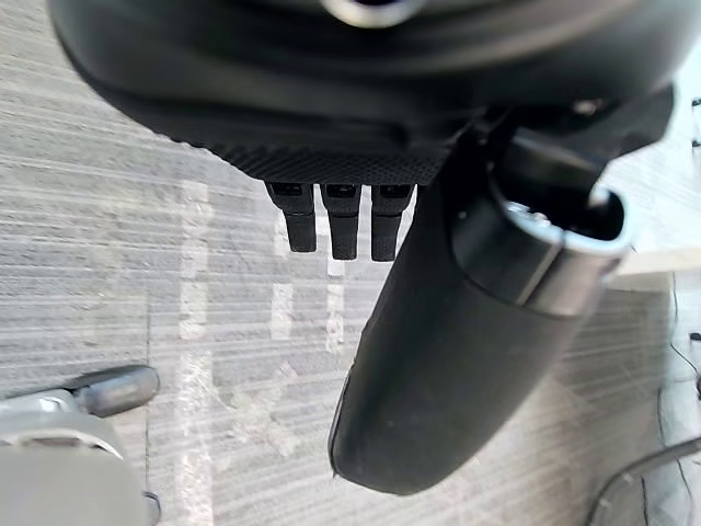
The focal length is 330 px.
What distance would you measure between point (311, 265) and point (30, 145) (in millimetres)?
476

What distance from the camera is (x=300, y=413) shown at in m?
0.657

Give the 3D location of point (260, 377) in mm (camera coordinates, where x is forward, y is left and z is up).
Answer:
(621, 208, -189)

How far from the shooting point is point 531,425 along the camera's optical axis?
3.442ft

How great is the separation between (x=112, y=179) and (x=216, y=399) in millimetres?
409

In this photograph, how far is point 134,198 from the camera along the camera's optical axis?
21.03 inches

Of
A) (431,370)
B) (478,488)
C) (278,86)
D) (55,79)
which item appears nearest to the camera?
(278,86)

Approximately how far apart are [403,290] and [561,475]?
1.413m

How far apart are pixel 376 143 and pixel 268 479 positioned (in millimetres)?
724

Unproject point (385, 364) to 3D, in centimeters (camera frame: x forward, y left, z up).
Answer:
(7.0, -0.4, -1.8)

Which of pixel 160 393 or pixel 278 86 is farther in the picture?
pixel 160 393

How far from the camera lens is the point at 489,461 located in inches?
36.61

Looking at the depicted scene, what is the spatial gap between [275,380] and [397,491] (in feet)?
1.944

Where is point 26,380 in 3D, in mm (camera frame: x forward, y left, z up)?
(458, 499, -148)

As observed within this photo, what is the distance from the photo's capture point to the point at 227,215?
60.4cm

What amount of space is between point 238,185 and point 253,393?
39.7cm

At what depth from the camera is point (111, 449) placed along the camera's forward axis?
0.236m

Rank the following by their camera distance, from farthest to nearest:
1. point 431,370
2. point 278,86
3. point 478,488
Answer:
point 478,488, point 431,370, point 278,86

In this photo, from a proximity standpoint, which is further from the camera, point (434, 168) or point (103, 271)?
point (103, 271)

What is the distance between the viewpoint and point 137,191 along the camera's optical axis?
0.537 m

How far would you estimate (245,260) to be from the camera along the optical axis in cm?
61.5

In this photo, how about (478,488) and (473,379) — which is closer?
(473,379)

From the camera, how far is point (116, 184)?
524 mm
